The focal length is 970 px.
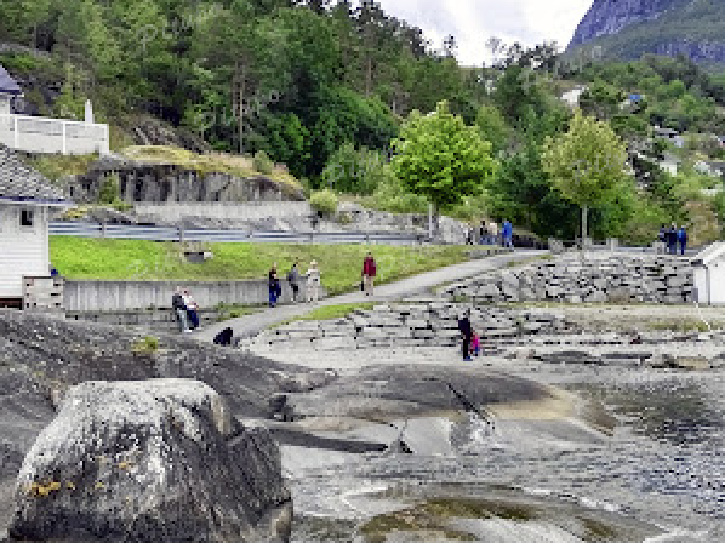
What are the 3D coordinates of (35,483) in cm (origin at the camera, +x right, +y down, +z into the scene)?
(-354, 229, 1054)

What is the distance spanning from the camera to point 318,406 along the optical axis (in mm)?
21675

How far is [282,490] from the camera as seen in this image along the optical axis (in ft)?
41.9

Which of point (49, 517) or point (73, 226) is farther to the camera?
point (73, 226)

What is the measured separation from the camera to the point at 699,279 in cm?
6144

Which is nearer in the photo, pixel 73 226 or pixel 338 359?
pixel 338 359

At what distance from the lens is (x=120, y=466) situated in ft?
34.6

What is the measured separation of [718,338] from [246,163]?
39.6 m

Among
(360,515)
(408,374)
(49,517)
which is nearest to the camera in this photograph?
(49,517)

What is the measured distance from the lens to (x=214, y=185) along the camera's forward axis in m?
64.2

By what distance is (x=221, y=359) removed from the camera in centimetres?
2274

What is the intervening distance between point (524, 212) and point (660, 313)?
2033 centimetres

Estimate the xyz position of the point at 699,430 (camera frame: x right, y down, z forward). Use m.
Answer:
(8.67, 4.09, 24.78)

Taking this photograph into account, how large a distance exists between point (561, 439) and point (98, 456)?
14077 mm

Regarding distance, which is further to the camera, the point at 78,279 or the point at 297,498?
the point at 78,279

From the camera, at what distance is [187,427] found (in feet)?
36.9

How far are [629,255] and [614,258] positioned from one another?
2.24 metres

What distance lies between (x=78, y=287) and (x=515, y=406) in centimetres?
1842

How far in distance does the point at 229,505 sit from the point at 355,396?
35.9 feet

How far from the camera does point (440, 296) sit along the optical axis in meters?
50.2

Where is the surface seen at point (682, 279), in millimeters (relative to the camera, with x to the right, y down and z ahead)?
(20478, 550, 61672)

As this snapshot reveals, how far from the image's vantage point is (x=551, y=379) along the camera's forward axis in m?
35.4

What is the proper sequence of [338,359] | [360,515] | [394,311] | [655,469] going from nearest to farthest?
[360,515]
[655,469]
[338,359]
[394,311]
